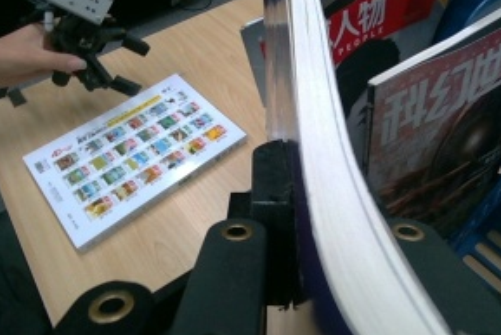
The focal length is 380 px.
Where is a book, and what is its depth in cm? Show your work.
Location: (115, 164)
Edge pixels: (51, 205), (207, 103)
Size in pixels = √((207 - 51)² + (205 - 103)²) = 186 px
Real size ≈ 25.4 cm
Depth = focal length × real size / size in pixels = 380 × 25.4 / 186 = 51.9 cm
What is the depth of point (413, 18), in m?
0.351
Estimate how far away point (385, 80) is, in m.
0.228
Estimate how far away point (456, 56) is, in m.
0.252
